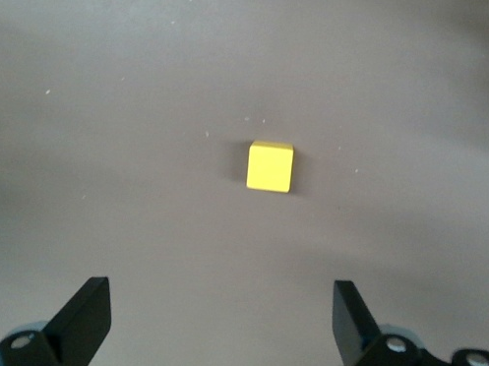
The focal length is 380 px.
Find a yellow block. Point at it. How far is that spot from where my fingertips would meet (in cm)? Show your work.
Where the fingertips would meet: pixel (225, 289), depth ≈ 16.4 cm
Yellow block: pixel (271, 158), depth ≈ 43.7 cm
Forward = object depth − fingertip depth = 43.7 − 16.4 = 27.3 cm
Right of the fingertips ≈ 3.4 cm
Down from the fingertips ≈ -5.1 cm
Straight-line distance = √(forward² + right² + down²) = √(27.3² + 3.4² + (-5.1)²) = 28.0 cm
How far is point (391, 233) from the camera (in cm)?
48.4
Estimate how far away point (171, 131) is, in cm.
49.2
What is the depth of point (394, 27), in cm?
44.4
